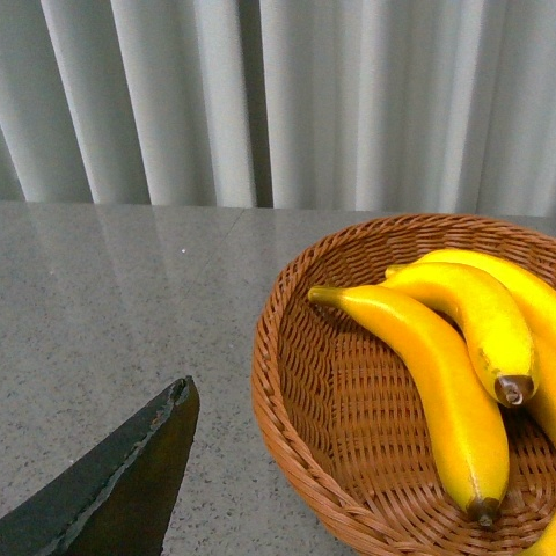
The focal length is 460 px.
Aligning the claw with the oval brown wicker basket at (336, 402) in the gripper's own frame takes one centimetre to the left and fifteen centimetres down.
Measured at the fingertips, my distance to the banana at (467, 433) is sixteen centimetres.
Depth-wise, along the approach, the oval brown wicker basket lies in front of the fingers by fifteen centimetres.
